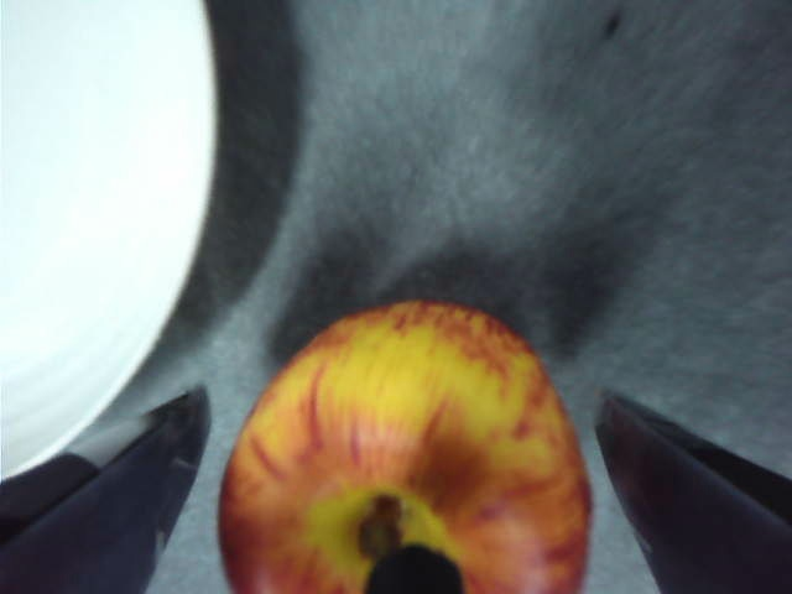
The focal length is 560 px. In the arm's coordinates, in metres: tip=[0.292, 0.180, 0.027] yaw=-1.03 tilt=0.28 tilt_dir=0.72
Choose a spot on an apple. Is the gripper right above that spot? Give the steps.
Apple: at (402, 444)
Where the gripper would land: (405, 402)
Error right in the image ≈ 0.002 m
Error up in the image ≈ 0.007 m (measured in the arm's xy plane; from this camera angle, the point appears below the landing spot)
Image right, in the arm's axes = (cos(yaw), sin(yaw)) = (cos(-1.03), sin(-1.03)) = (0.515, -0.857)
Image up, in the arm's axes = (-sin(yaw), cos(yaw)) = (0.857, 0.515)
Move = error right × image right + error up × image up = 0.002 × (0.515, -0.857) + 0.007 × (0.857, 0.515) = (0.007, 0.002) m
Target = tip + move = (0.292, 0.180) + (0.007, 0.002) = (0.299, 0.182) m
Distance to move = √(0.007² + 0.002²) = 0.007 m
Lined up (within 0.02 m)? 0.007 < 0.02, so yes
